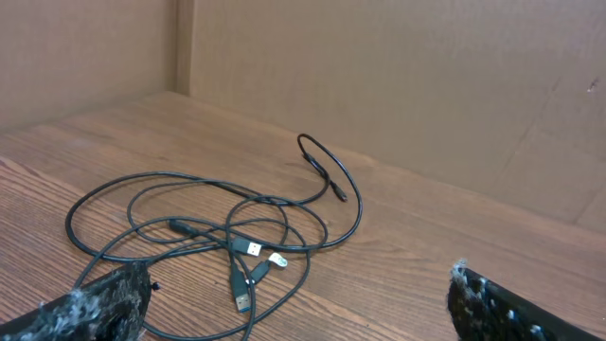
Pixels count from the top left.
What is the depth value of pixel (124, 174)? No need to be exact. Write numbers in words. forty-one centimetres
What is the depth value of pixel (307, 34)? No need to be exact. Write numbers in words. fifty-eight centimetres
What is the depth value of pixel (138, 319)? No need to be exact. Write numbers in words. nine centimetres
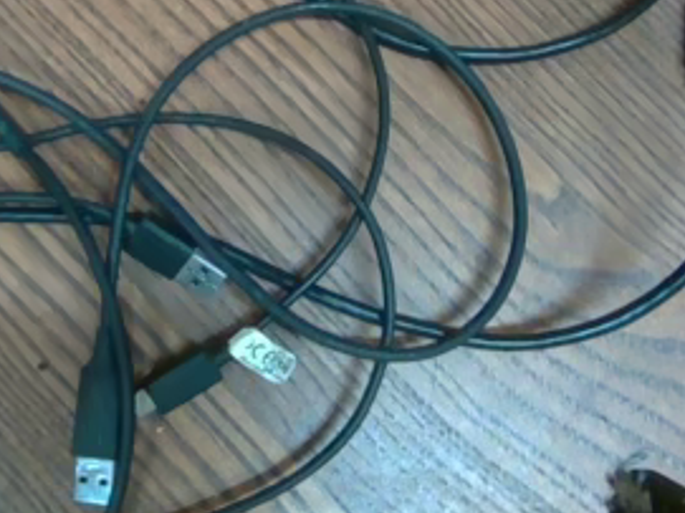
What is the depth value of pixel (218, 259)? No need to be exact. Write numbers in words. twenty-four centimetres
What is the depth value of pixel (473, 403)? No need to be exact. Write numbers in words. twenty-six centimetres
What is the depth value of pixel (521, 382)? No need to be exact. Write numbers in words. twenty-seven centimetres
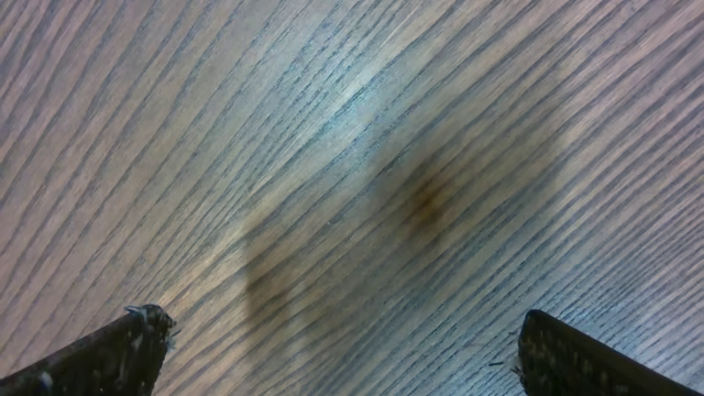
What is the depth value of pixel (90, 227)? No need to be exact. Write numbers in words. sixteen centimetres
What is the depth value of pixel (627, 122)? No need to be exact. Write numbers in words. twelve centimetres
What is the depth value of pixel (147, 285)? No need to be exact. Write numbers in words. sixteen centimetres
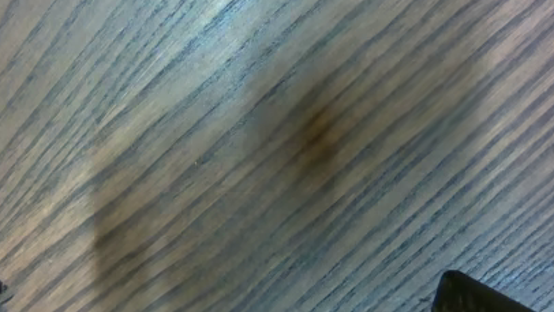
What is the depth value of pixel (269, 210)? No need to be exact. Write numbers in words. fourteen centimetres
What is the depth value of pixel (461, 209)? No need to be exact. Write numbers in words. fourteen centimetres
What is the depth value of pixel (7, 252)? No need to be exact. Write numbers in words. fifteen centimetres
